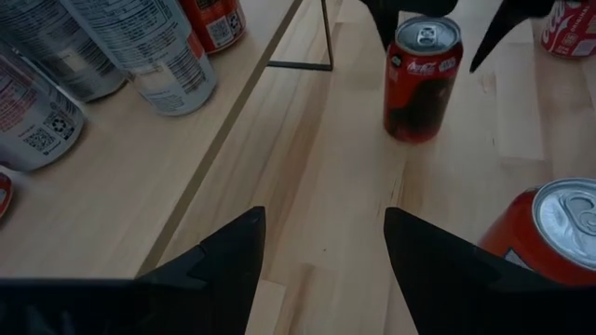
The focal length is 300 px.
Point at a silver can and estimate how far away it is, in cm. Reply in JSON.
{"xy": [40, 29], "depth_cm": 19.9}
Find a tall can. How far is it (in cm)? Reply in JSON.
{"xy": [425, 52], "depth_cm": 25.4}
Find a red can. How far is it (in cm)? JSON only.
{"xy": [216, 15], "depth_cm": 22.8}
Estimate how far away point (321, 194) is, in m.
0.335
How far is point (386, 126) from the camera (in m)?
0.355
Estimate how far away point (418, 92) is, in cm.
28.5
